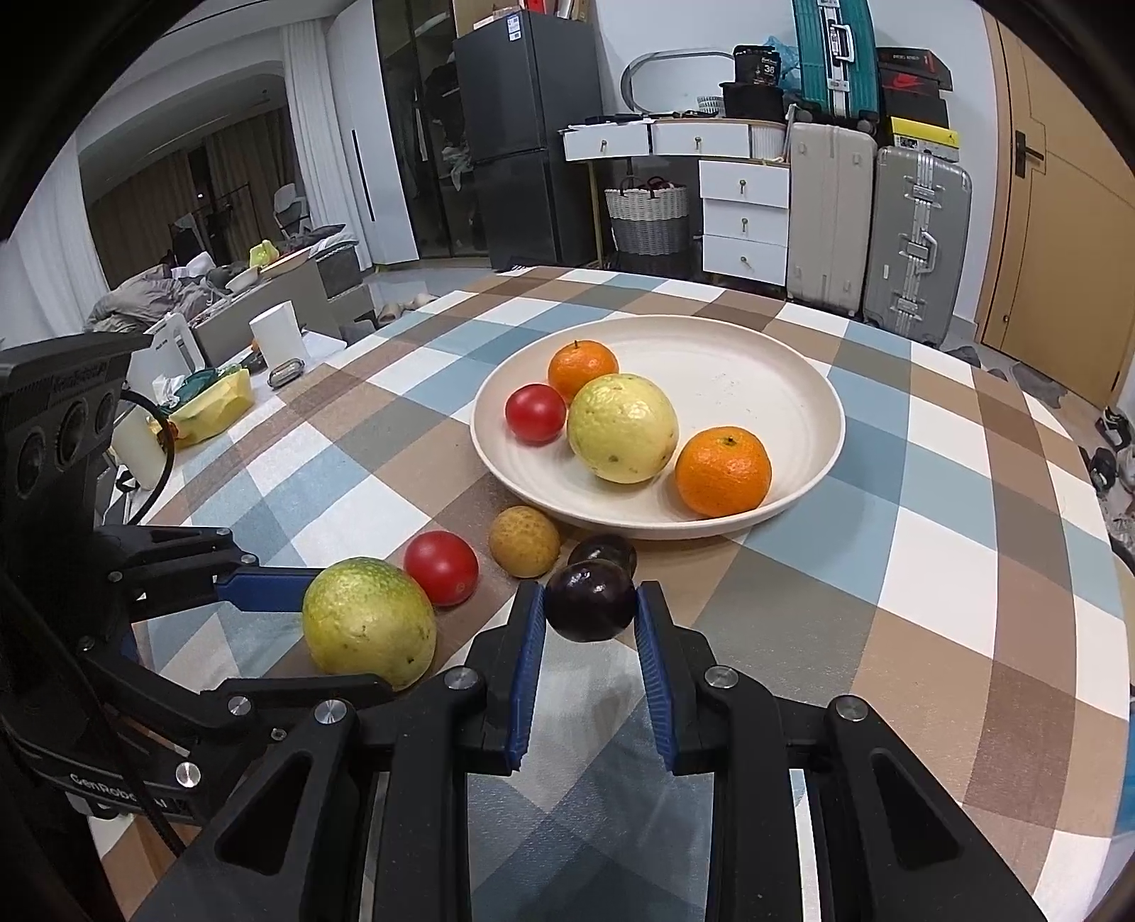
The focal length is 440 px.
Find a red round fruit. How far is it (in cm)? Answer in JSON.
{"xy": [439, 562], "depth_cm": 15.5}
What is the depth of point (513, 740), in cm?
7.0
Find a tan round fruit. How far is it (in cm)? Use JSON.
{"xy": [522, 536], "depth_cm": 16.3}
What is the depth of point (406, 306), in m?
2.12
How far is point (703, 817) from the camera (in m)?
0.10
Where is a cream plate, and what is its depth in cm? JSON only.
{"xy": [718, 372], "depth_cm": 27.4}
